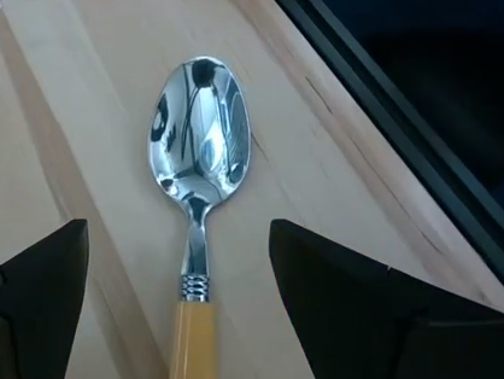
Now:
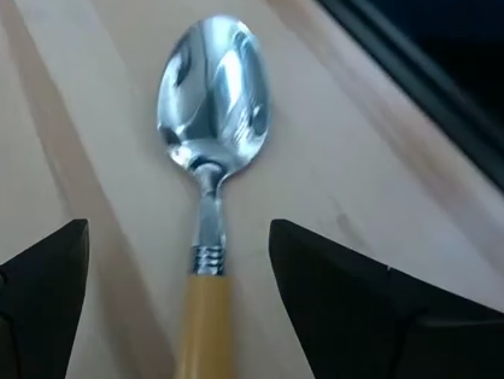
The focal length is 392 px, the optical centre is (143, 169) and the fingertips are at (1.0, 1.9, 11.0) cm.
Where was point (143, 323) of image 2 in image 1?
[142, 342]
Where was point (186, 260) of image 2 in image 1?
[176, 287]
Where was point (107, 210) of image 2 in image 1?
[108, 241]
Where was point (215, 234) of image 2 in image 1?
[201, 264]
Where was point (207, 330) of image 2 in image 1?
[196, 349]
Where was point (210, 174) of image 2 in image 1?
[196, 208]
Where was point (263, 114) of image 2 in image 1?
[244, 152]
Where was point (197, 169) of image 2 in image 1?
[185, 204]
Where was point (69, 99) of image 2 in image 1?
[69, 133]
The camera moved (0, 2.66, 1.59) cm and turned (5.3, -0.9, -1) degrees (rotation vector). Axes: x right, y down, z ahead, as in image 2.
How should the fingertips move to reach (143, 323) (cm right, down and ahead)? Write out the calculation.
Match in image 1: (142, 342)
Lens distortion: small
Without the rotation = (142, 342) rotated by (-5.3, 0.9, 1) degrees = (145, 387)
Parallax in y = 387 − 323 = 64 px
Pixels from centre = 387 − 169 = 218 px
Depth = (focal length × move down − pixels from centre × move ahead) ÷ parallax = (392 × 2.66 − 218 × 1.59) ÷ 64 = (1042.72 − 346.62) ÷ 64 = 696.1 ÷ 64 = 10.9 cm
Right of the camera = (x − centre x) × depth ÷ focal length = (143 − 143) × 10.9 ÷ 392 = 0.0 cm
Down from the camera = (y − centre y) × depth ÷ focal length = (323 − 169) × 10.9 ÷ 392 = 4.3 cm
Offset = (right, down, depth) − fingertips = (0.0, 4.3, 10.9) − (1.0, 1.9, 11.0) = (-1.0, 2.4, -0.1) cm
Between the fingers? no
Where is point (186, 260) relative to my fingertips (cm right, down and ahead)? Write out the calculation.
Match in image 1: (176, 287)
Lens distortion: small
Without the rotation = (176, 287) rotated by (-5.3, 0.9, 1) degrees = (181, 329)
Parallax in y = 329 − 260 = 69 px
Pixels from centre = 329 − 169 = 160 px
Depth = (focal length × move down − pixels from centre × move ahead) ÷ parallax = (392 × 2.66 − 160 × 1.59) ÷ 69 = (1042.72 − 254.4) ÷ 69 = 788.32 ÷ 69 = 11.4 cm
Right of the camera = (x − centre x) × depth ÷ focal length = (186 − 143) × 11.4 ÷ 392 = 1.3 cm
Down from the camera = (y − centre y) × depth ÷ focal length = (260 − 169) × 11.4 ÷ 392 = 2.6 cm
Offset = (right, down, depth) − fingertips = (1.3, 2.6, 11.4) − (1.0, 1.9, 11.0) = (0.3, 0.7, 0.4) cm
Between the fingers? yes
